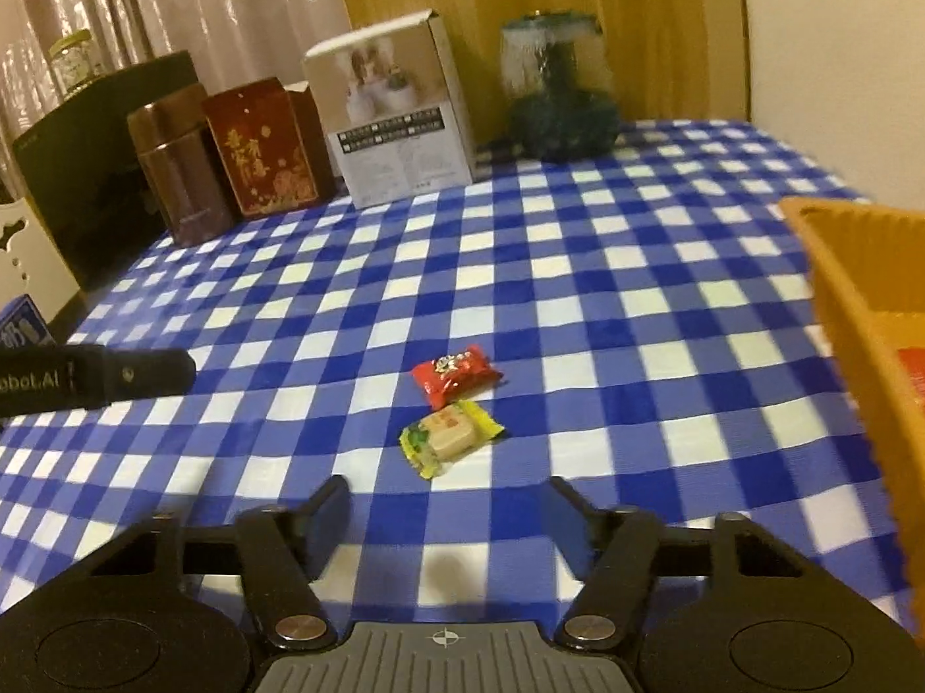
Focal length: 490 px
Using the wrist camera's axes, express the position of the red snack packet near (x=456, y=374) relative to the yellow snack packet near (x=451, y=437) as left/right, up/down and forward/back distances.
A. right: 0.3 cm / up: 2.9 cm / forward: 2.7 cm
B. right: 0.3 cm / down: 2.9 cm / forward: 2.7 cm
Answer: A
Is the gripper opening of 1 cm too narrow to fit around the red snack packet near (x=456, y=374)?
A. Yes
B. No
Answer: A
